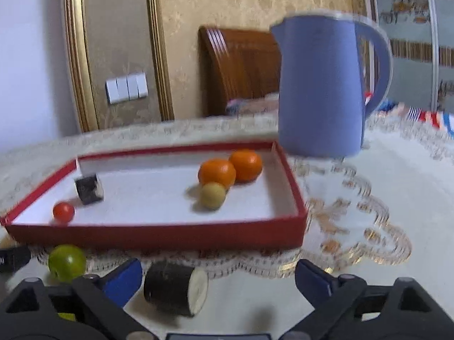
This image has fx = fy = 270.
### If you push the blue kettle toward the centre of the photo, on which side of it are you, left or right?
right

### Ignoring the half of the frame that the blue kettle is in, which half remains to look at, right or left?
left

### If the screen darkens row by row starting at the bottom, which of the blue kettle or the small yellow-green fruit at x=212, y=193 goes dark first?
the small yellow-green fruit

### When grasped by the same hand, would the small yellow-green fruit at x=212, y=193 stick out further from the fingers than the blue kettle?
no

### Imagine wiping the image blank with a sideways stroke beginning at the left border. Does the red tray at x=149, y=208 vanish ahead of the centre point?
yes

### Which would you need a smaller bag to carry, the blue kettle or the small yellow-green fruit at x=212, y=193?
the small yellow-green fruit

